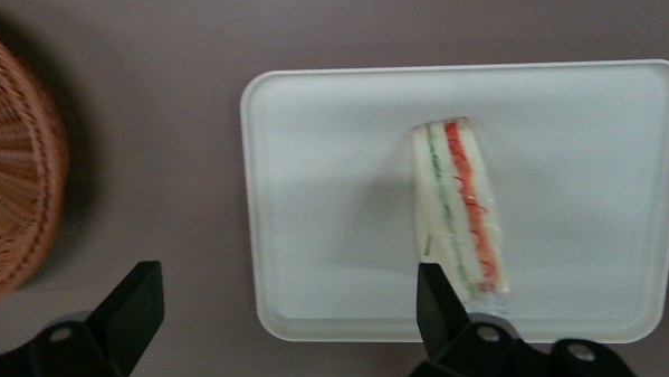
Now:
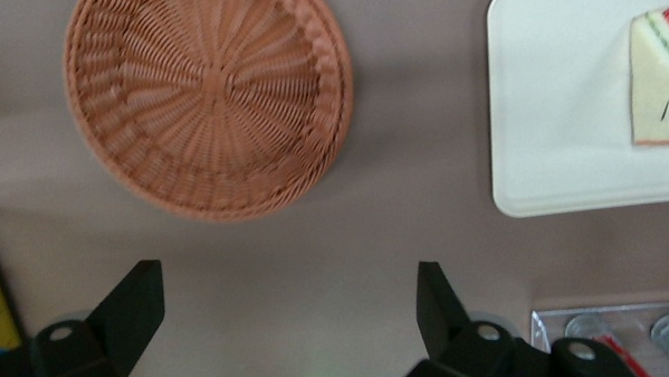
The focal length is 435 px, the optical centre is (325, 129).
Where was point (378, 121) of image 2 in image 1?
[129, 209]
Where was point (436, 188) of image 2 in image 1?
[198, 294]
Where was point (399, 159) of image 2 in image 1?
[155, 255]
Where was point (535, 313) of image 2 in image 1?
out of view
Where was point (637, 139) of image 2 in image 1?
hidden
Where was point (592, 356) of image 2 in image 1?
on the gripper
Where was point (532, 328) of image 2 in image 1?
out of view
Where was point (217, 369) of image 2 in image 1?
out of view
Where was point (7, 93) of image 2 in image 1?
out of view
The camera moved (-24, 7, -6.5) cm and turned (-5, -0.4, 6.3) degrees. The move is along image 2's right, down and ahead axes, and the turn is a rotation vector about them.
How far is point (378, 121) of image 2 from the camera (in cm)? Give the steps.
In image 1: (129, 209)
Lens distortion: small
Without the rotation = (129, 209) rotated by (5, 0.4, -6.3) degrees = (143, 191)
Shift in x = 143 - 378 = -235 px
Pixels from centre = 143 - 325 = -182 px
Depth = (focal length · move right - pixels from centre · move ahead) / shift = (435 · (-24) - (-182) · (-6.5)) / (-235) = (-10440 - 1183) / (-235) = -11623 / (-235) = 49.5 cm
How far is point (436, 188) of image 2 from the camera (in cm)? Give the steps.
In image 1: (198, 294)
Lens distortion: small
Without the rotation = (198, 294) rotated by (5, 0.4, -6.3) degrees = (221, 264)
Shift in x = 221 - 436 = -215 px
Pixels from centre = 221 - 325 = -104 px
Depth = (focal length · move right - pixels from centre · move ahead) / shift = (435 · (-24) - (-104) · (-6.5)) / (-215) = (-10440 - 676) / (-215) = -11116 / (-215) = 51.7 cm
